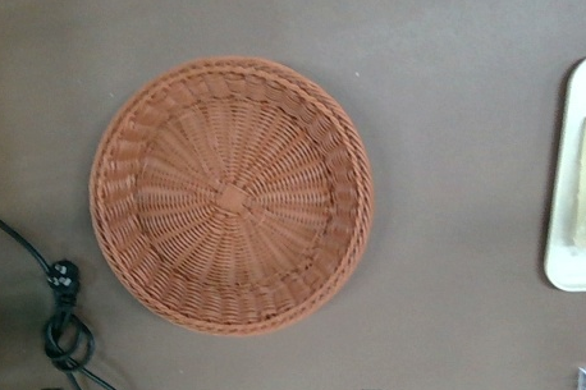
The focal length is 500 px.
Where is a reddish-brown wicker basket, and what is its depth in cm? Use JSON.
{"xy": [232, 184], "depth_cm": 54.7}
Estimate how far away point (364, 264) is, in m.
0.59
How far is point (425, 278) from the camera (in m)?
0.59
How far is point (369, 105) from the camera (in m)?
0.54
